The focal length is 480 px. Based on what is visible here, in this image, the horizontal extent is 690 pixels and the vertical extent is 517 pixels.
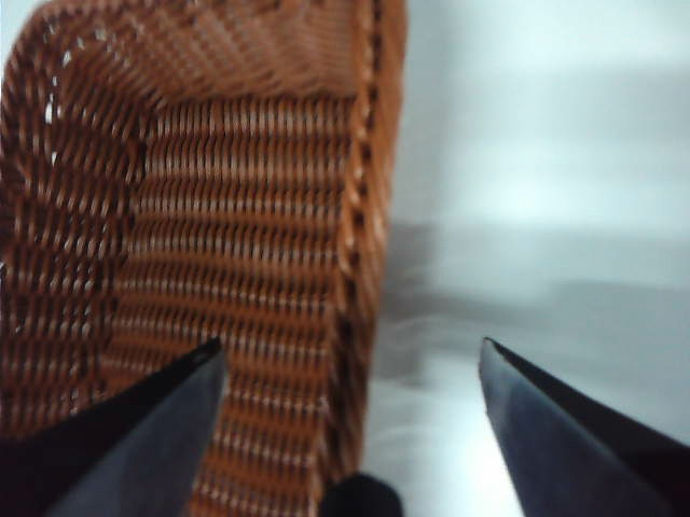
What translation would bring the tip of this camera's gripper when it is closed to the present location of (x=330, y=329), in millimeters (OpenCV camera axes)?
(-8, -2, 29)

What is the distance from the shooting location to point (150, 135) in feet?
0.856

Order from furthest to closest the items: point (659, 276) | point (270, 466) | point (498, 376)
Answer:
point (270, 466) > point (659, 276) > point (498, 376)

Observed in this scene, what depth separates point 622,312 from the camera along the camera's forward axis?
179mm

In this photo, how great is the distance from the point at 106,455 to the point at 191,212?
18.1 centimetres

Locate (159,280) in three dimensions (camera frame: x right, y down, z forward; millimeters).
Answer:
(-99, 12, 247)

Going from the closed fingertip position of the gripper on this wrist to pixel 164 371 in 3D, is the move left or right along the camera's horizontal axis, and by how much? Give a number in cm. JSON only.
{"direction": "left", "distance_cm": 4.1}

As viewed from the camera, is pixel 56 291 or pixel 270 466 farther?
pixel 56 291

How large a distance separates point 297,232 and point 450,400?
0.099 m

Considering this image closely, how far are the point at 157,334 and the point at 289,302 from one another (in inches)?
2.89

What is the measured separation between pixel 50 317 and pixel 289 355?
12.1 centimetres

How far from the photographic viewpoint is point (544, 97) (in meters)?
0.199

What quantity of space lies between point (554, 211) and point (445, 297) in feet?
0.181

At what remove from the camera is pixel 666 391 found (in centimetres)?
17.0

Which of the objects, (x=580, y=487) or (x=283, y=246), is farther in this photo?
(x=283, y=246)

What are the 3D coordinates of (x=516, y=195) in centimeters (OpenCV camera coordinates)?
(6.7, -2.5, 19.9)

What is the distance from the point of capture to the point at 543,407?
9.7 cm

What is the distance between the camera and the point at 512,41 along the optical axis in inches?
8.20

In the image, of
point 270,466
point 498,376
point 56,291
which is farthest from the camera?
point 56,291

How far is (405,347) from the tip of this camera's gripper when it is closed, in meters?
0.080

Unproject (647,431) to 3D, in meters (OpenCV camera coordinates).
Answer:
(0.052, 0.031, 0.086)

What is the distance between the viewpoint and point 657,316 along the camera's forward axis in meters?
0.174

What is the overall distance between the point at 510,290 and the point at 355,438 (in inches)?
3.34

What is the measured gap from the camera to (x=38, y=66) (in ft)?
0.773

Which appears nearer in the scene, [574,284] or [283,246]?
[574,284]

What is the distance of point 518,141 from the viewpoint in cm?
20.1

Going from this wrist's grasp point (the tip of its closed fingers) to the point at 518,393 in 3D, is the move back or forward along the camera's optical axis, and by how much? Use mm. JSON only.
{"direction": "back", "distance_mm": 26}
